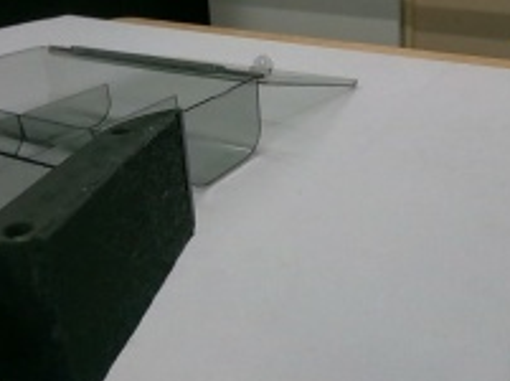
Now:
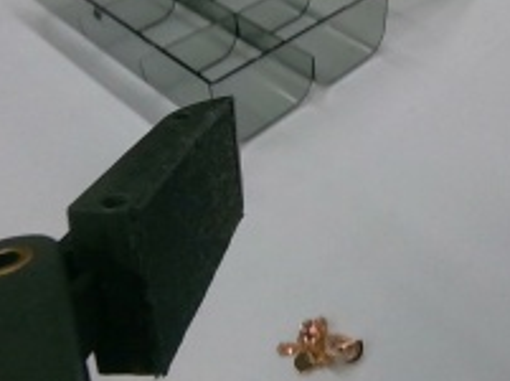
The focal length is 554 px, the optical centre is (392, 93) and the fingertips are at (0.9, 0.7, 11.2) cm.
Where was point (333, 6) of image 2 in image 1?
[201, 98]
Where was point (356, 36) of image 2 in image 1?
[231, 141]
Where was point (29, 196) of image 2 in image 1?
out of view
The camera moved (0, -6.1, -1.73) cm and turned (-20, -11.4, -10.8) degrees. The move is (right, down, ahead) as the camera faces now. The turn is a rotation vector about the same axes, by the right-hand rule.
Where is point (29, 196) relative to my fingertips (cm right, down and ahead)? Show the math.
Same point in image 1: out of view, so can't triangulate
Depth ~ 23.6 cm
Right of the camera ~ -15.6 cm
Down from the camera ~ 4.5 cm
From the fingertips = (right, down, depth) - fingertips = (-15.6, 4.5, 23.6) - (0.9, 0.7, 11.2) = (-16.5, 3.8, 12.4) cm
Would the fingertips close on that exact spot? no
